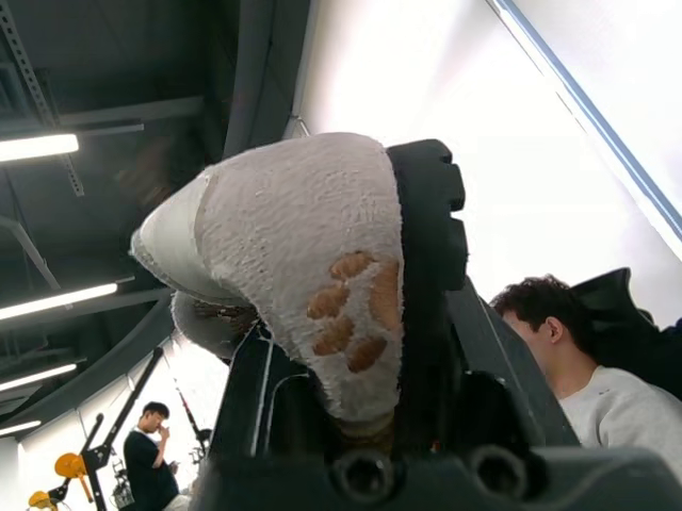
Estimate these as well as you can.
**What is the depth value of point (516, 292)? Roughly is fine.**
I'd estimate 94 cm.

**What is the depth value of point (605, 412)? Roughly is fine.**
I'd estimate 77 cm.

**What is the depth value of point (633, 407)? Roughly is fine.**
I'd estimate 76 cm.

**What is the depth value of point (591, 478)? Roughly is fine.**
I'd estimate 5 cm.

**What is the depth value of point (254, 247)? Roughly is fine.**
I'd estimate 6 cm.

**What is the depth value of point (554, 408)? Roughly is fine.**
I'd estimate 6 cm.

